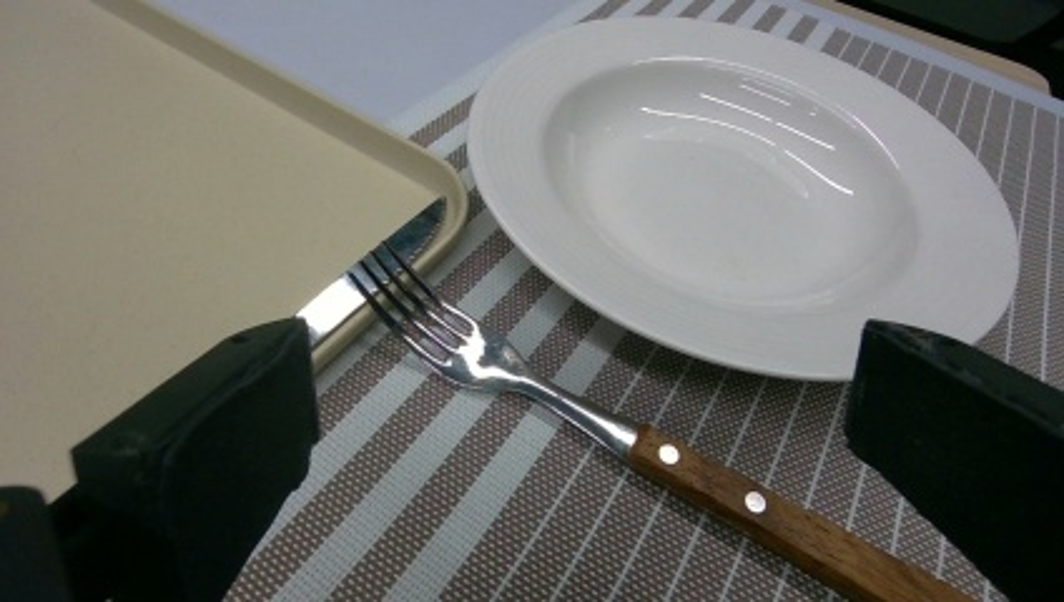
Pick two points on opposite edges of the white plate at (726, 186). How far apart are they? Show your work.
Real size ≈ 20.1 cm
Opposite edges: (473, 109), (1013, 289)
Apparent size = √((1013 - 473)² + (289 - 109)²) = 569 px
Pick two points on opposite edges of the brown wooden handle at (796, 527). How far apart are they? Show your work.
Real size ≈ 1.5 cm
Opposite edges: (781, 556), (806, 509)
Apparent size = √((806 - 781)² + (556 - 509)²) = 53 px
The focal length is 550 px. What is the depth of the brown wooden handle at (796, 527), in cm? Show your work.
Depth = focal length · real size / apparent size = 550 · 1.5 / 53 = 15.6 cm
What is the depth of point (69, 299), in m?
0.184
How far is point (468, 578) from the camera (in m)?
0.145
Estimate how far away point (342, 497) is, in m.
0.155
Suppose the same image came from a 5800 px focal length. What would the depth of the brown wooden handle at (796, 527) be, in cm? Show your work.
Depth = focal length · real size / apparent size = 5800 · 1.5 / 53 = 164.2 cm
